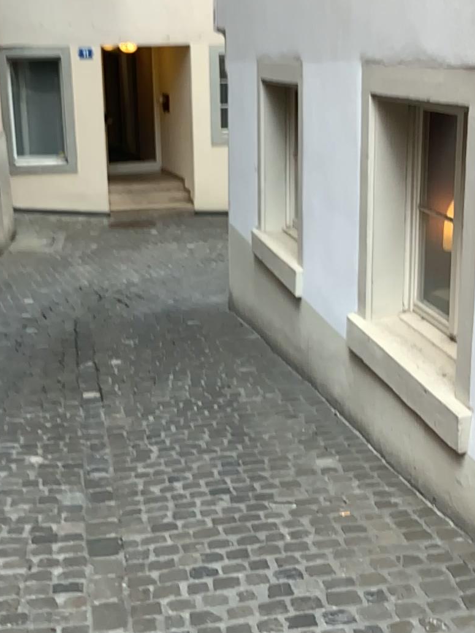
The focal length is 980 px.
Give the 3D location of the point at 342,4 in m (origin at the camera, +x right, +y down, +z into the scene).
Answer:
(0.48, -1.43, 4.45)

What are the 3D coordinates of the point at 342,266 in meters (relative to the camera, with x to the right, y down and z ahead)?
(0.49, -0.23, 4.55)

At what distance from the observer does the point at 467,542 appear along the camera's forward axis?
3323 millimetres

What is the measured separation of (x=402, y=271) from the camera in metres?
4.50

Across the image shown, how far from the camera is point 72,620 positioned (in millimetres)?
2928

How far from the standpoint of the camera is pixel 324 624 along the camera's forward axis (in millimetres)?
2828

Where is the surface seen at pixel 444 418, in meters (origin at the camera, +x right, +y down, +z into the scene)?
(0.75, 0.37, 3.61)

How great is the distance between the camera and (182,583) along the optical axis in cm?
314

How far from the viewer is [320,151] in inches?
188

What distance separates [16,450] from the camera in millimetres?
4474

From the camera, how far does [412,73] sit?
13.5ft

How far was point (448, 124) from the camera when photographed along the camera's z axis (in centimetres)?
442
